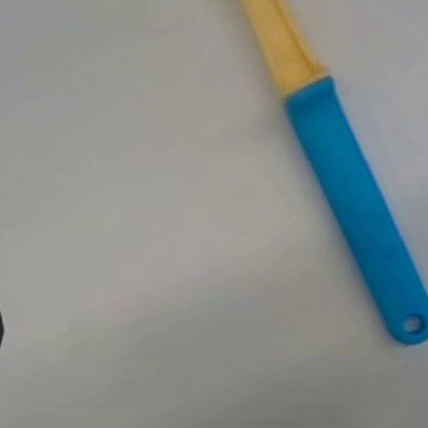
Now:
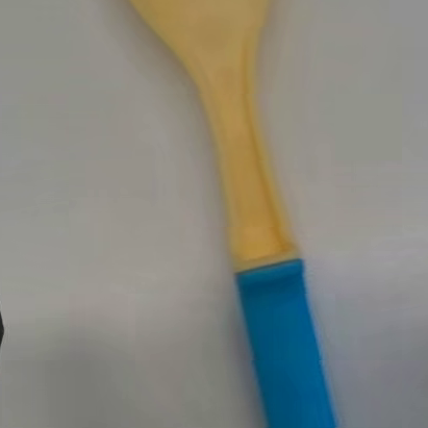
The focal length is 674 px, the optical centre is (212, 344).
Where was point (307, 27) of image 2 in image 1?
out of view
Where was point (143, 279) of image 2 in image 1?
[211, 124]
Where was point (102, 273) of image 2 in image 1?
[180, 128]
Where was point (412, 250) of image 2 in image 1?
[415, 47]
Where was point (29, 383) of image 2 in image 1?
[145, 225]
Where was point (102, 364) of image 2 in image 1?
[196, 197]
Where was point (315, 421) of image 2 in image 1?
[366, 193]
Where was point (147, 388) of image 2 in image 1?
[234, 207]
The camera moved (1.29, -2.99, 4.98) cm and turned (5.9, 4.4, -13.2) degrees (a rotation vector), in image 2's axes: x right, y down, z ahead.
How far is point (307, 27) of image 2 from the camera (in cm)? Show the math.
Same point in image 1: out of view, so can't triangulate
Estimated depth ≈ 15.6 cm
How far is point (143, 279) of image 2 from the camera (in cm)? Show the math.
Same point in image 1: (211, 124)
Lens distortion: small
Corrected for the turn = (211, 124) rotated by (-5.9, -4.4, 13.2) degrees = (201, 197)
Disparity in y = 197 − 279 = -82 px
Pixels from centre = 197 − 344 = -147 px
Depth = (focal length × move down − pixels from centre × move ahead) ÷ disparity = (674 × (-2.99) − (-147) × 4.98) ÷ (-82) = (-2015.26 − (-732.06)) ÷ (-82) = -1283.2 ÷ (-82) = 15.6 cm
